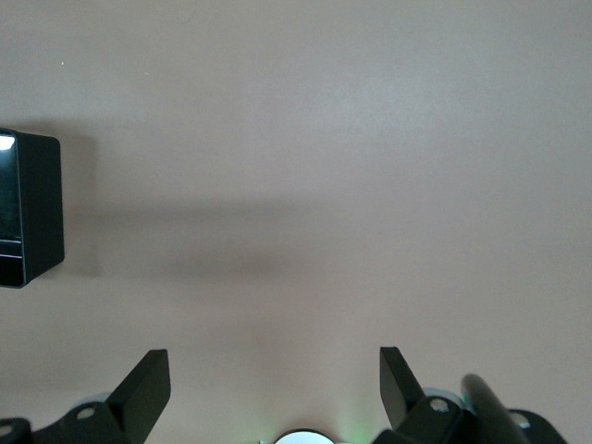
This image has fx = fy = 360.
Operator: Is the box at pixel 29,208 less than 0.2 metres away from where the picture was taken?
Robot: No.
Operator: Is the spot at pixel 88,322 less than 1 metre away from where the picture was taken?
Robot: Yes.
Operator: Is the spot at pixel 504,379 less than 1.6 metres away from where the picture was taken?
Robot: Yes.
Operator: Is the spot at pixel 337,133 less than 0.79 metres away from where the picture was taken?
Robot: Yes.
